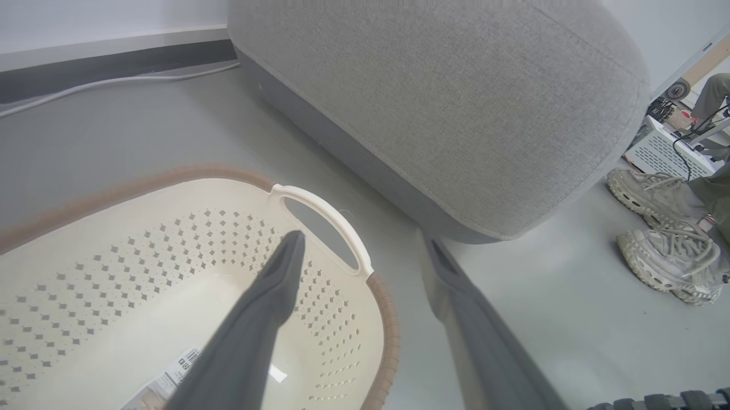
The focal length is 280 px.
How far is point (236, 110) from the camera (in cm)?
51.2
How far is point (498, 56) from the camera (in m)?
0.255
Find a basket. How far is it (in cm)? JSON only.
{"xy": [113, 257], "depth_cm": 21.4}
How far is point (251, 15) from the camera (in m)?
0.376
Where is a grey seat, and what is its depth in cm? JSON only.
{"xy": [457, 103], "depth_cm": 28.9}
